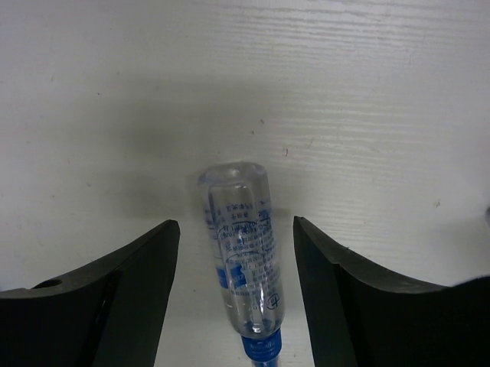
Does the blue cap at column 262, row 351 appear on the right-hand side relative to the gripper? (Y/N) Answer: Y
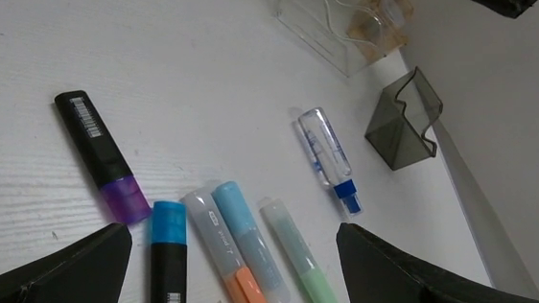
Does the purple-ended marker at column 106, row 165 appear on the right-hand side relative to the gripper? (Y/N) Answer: N
